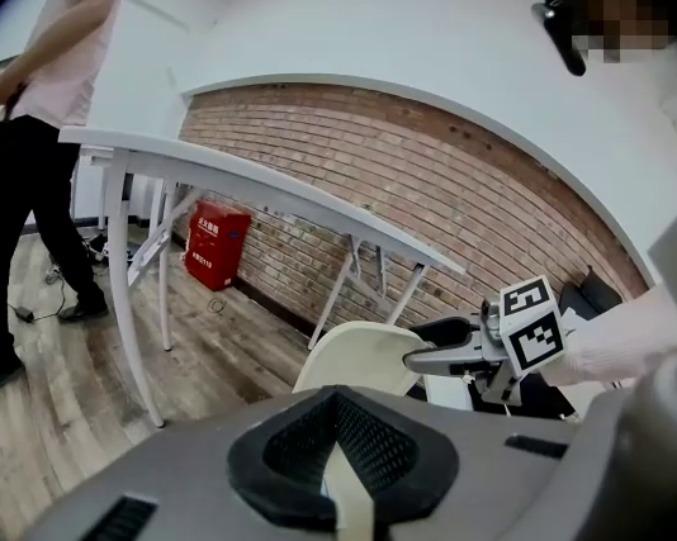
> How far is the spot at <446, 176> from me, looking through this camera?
80.0 cm.
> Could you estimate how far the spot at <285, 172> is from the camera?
105.5 cm.
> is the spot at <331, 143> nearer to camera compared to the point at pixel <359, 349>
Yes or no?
No.
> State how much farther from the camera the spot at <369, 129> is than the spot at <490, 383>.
70.3 cm.
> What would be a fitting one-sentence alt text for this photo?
A tilted wide-angle view from a gripper shows a white table, a red box and a brick wall in a room with a wood-look floor.
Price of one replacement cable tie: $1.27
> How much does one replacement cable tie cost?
One replacement cable tie costs $1.27.
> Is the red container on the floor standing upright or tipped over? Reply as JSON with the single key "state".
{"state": "upright"}
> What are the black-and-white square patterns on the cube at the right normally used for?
They are normally used as markers that let a camera track an object's position and orientation.
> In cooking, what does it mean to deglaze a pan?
It means adding liquid to a hot pan to loosen and dissolve the browned bits stuck to the bottom.
